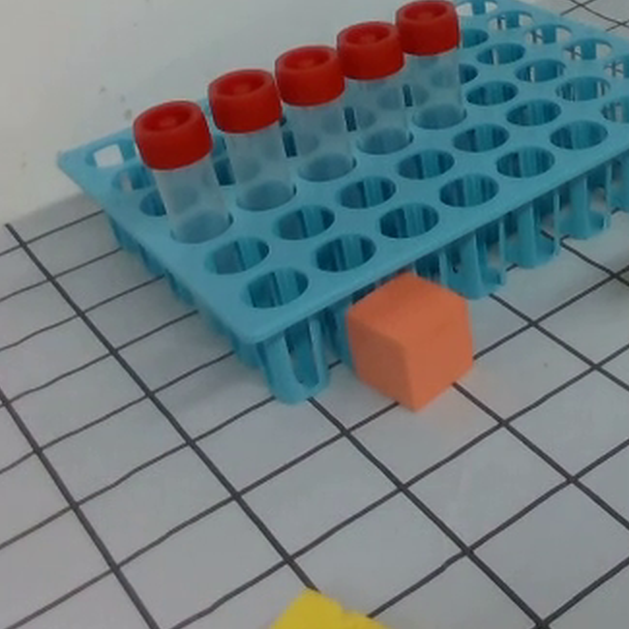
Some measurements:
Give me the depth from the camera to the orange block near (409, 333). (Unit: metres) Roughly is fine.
0.44 m
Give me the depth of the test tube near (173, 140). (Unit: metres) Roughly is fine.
0.46 m
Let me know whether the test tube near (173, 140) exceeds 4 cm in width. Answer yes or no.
No
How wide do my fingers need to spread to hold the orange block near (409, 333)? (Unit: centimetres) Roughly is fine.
5 cm
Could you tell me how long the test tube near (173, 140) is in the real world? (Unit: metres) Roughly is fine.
0.06 m
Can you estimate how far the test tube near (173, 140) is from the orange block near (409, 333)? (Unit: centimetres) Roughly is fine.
12 cm
